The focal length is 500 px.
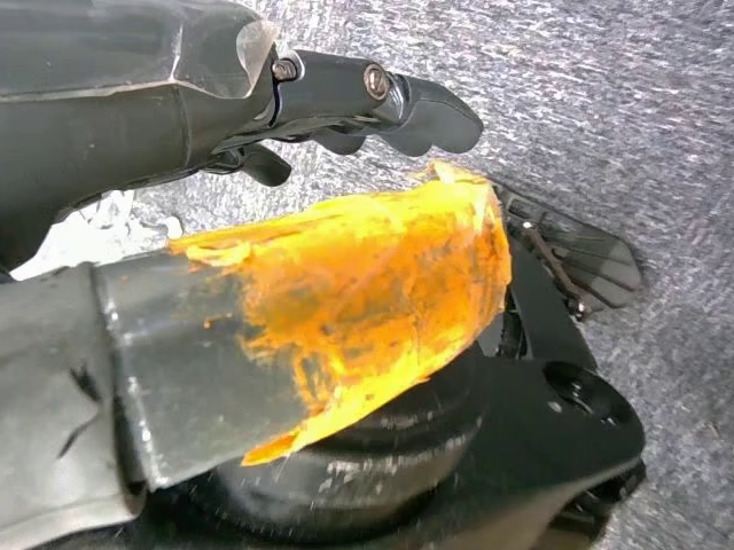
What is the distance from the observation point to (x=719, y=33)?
45.6 centimetres

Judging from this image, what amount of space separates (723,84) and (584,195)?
0.15m

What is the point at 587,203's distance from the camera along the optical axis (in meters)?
0.55

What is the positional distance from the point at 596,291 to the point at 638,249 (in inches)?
2.40

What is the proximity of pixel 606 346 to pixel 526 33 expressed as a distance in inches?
14.16

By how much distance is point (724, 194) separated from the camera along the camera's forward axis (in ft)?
1.58

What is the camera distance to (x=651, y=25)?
0.48 metres

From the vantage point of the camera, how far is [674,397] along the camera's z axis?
0.55m

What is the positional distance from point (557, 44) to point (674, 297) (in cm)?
29.2

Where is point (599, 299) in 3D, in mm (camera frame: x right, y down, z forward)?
(257, 28, 557)

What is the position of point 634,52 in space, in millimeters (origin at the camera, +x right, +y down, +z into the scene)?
(262, -219, 494)

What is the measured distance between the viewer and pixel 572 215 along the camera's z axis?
56.1 cm

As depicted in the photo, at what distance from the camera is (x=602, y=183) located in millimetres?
537

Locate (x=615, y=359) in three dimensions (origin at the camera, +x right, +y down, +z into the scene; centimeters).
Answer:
(28.2, 9.6, 57.1)

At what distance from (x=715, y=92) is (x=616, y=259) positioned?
177mm

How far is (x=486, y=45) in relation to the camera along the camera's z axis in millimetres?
568

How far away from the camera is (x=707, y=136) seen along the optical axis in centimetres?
47.8

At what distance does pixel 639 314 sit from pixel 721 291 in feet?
0.25
